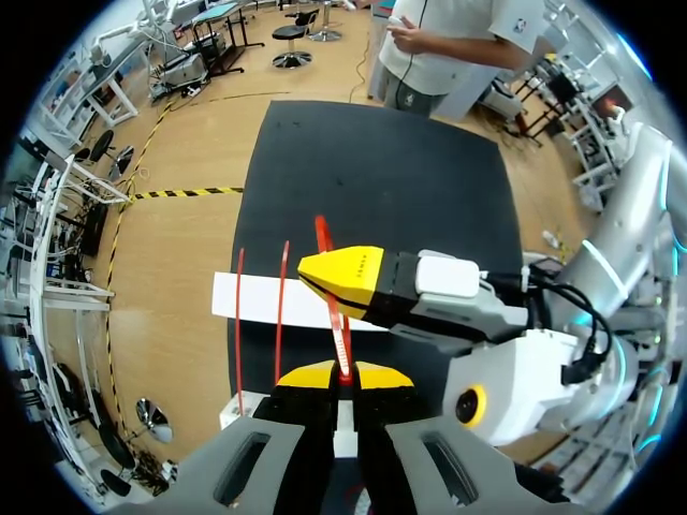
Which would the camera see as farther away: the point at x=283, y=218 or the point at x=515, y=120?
Of the point at x=283, y=218 and the point at x=515, y=120, the camera is farther from the point at x=515, y=120.
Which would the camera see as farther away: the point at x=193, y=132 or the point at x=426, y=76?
Of the point at x=193, y=132 and the point at x=426, y=76, the camera is farther from the point at x=193, y=132.
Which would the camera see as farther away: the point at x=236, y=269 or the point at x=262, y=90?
Of the point at x=236, y=269 and the point at x=262, y=90, the camera is farther from the point at x=262, y=90.
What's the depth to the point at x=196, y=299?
From where the picture was taken, the point at x=196, y=299 is about 1072mm away.
